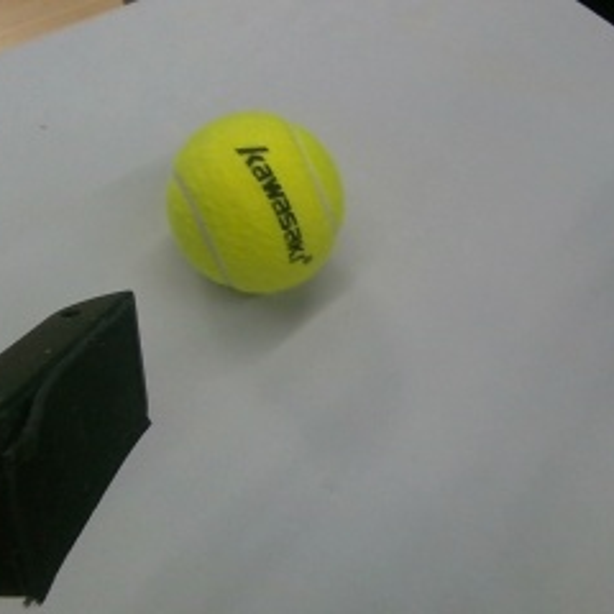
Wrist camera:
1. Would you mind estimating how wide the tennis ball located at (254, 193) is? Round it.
6 centimetres wide.
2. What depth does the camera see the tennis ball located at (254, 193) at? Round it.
Its depth is about 18 centimetres.
